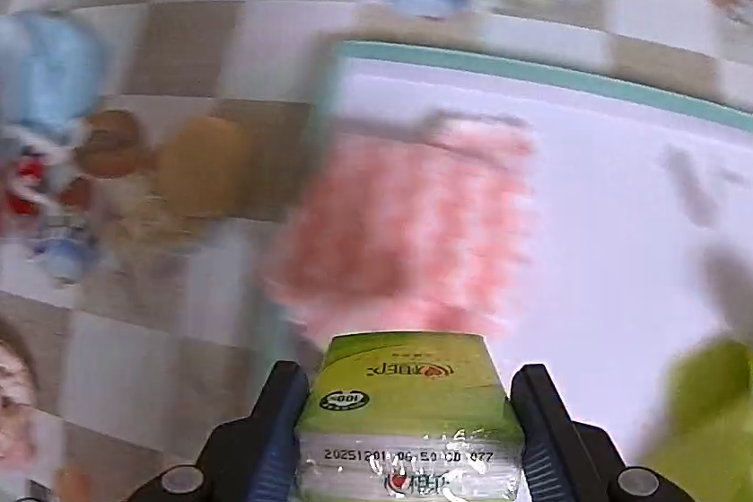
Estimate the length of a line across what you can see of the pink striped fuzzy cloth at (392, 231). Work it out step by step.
Actual size ≈ 10.2 cm
Edges: (277, 239), (527, 223)
Size in pixels = √((527 - 277)² + (239 - 223)²) = 251 px
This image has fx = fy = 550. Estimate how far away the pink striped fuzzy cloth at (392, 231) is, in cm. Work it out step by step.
Distance from the camera = focal length · actual size / size in pixels = 550 · 10.2 / 251 = 22.4 cm
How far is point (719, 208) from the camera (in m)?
0.245
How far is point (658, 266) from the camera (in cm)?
24.3
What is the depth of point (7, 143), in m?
0.251
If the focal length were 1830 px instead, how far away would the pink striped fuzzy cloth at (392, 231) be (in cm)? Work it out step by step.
Distance from the camera = focal length · actual size / size in pixels = 1830 · 10.2 / 251 = 74.4 cm
